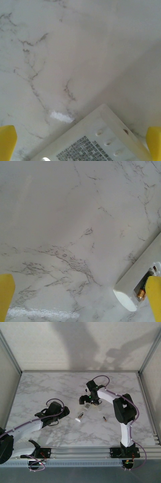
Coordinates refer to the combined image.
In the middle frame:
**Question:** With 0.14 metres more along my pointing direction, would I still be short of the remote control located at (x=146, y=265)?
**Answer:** No

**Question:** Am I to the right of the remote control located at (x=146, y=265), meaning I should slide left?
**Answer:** No

